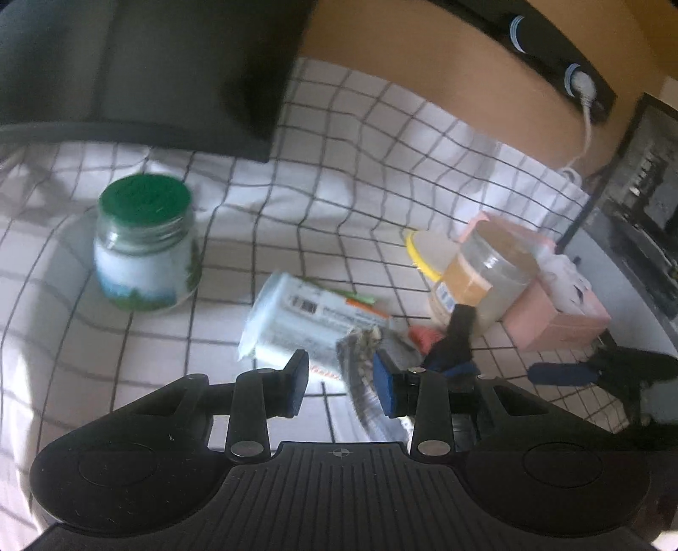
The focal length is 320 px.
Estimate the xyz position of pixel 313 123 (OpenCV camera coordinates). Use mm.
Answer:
(-26, -176, 337)

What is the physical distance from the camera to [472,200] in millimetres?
467

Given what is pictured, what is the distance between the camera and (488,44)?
313 millimetres

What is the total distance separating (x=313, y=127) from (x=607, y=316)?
19.67 inches

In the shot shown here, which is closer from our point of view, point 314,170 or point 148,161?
point 148,161

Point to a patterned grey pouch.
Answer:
(365, 382)

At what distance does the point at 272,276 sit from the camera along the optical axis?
0.262 metres

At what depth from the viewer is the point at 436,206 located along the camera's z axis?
44.4 cm

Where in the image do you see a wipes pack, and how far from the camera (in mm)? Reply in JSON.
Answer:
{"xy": [305, 314], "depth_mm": 242}

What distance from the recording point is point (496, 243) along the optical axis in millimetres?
255

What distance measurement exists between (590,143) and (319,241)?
554mm

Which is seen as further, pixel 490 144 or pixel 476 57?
pixel 490 144

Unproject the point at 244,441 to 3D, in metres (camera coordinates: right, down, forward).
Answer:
(-0.020, 0.036, 0.061)

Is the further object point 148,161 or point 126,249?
point 148,161

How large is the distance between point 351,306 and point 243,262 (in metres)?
0.106

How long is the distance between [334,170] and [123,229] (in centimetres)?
24.4

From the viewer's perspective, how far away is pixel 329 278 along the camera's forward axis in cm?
30.9

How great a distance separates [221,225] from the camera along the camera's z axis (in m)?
0.301

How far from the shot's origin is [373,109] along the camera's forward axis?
1.125ft

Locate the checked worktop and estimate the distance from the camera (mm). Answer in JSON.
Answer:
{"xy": [339, 170], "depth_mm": 349}
